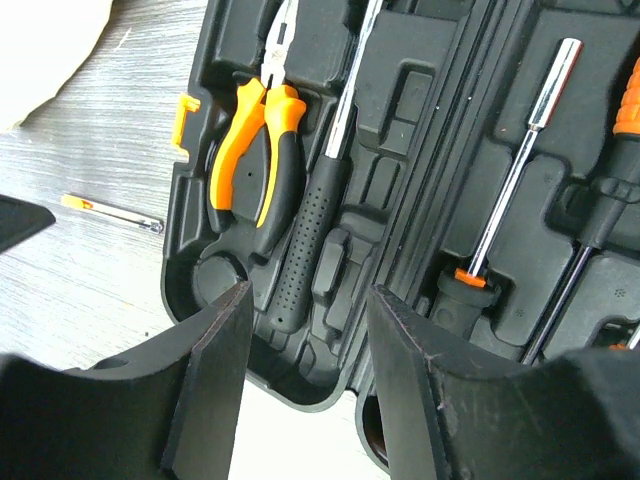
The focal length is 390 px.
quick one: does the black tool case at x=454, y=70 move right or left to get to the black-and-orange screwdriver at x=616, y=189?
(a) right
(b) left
a

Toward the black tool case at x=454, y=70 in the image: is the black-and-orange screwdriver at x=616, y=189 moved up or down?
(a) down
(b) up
b

